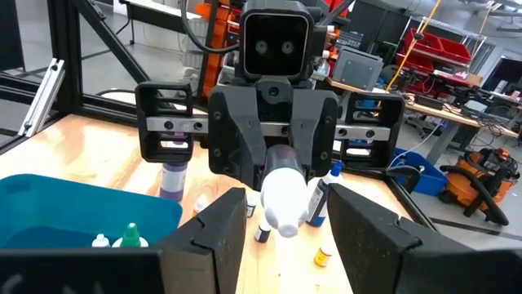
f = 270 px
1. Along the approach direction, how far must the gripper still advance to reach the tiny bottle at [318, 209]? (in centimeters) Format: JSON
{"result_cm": 26.3}
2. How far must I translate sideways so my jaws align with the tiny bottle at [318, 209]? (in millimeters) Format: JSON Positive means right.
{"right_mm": 76}
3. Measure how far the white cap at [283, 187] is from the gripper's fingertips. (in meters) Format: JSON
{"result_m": 0.017}
